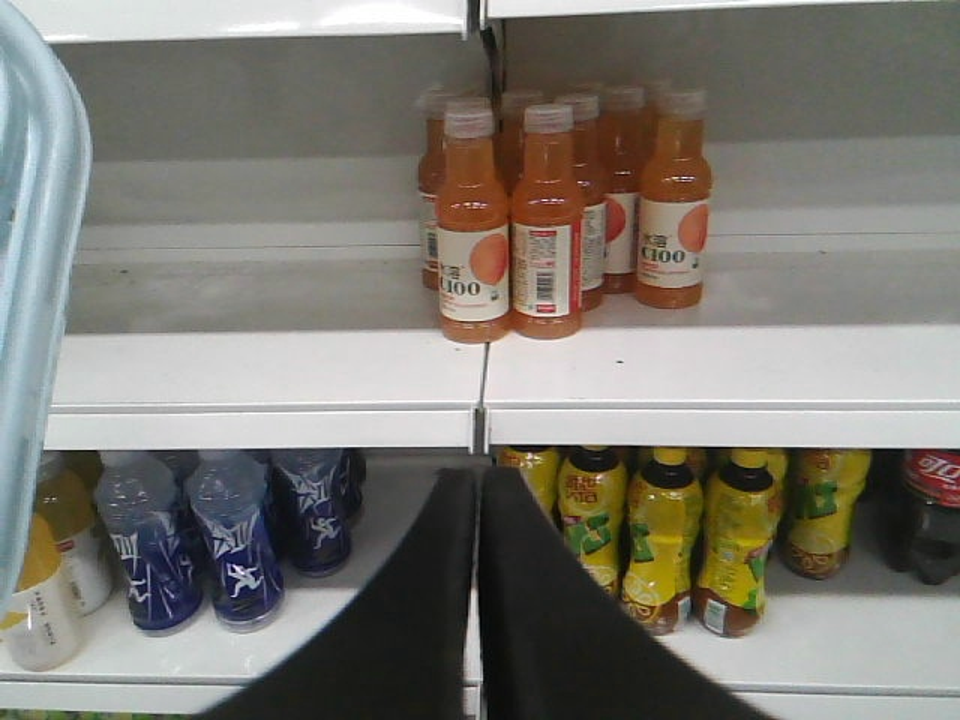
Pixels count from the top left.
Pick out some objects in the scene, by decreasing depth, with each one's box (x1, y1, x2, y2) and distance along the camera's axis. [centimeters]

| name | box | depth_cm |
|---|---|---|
| dark blue bottle | [272, 448, 351, 576] | 80.6 |
| dark soda bottle | [880, 448, 960, 585] | 74.9 |
| yellow bottle | [783, 448, 872, 579] | 73.2 |
| yellow bottle | [36, 452, 112, 615] | 72.5 |
| orange sauce bottle | [417, 90, 456, 290] | 72.4 |
| orange sauce bottle | [638, 78, 672, 177] | 70.2 |
| orange sauce bottle | [598, 86, 645, 294] | 69.9 |
| yellow bottle | [0, 514, 80, 670] | 69.7 |
| white bottle | [94, 452, 202, 634] | 69.5 |
| white bottle | [186, 450, 284, 632] | 69.5 |
| yellow bottle | [558, 446, 627, 597] | 69.1 |
| orange sauce bottle | [634, 90, 712, 309] | 66.7 |
| yellow bottle | [621, 447, 704, 634] | 66.5 |
| orange sauce bottle | [496, 88, 544, 195] | 65.9 |
| yellow bottle | [693, 448, 778, 638] | 65.9 |
| orange sauce bottle | [556, 93, 608, 310] | 65.0 |
| orange sauce bottle | [436, 104, 510, 344] | 61.3 |
| orange sauce bottle | [512, 104, 584, 339] | 61.2 |
| light blue plastic object | [0, 0, 92, 616] | 18.5 |

